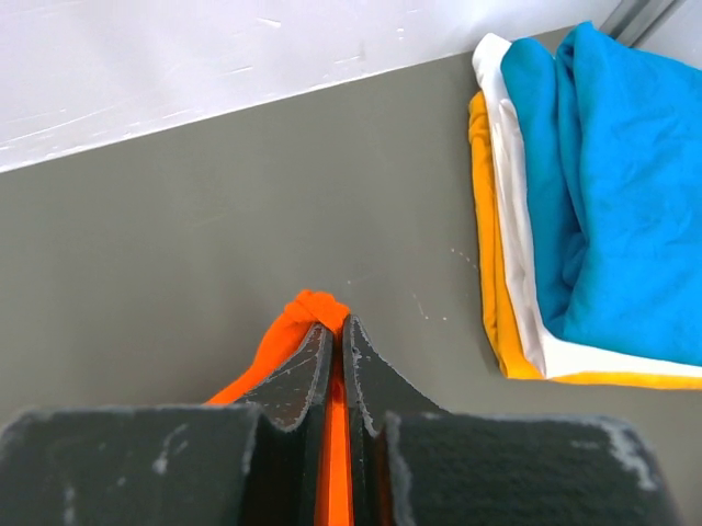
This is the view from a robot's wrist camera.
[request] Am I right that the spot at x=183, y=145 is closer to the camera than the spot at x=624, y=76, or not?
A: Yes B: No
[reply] B
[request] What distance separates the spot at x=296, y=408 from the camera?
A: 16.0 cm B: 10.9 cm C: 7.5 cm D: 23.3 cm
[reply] C
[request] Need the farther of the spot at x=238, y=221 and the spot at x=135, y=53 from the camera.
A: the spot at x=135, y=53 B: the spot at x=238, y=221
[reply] B
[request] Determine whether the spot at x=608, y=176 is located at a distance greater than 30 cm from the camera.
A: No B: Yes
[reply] A
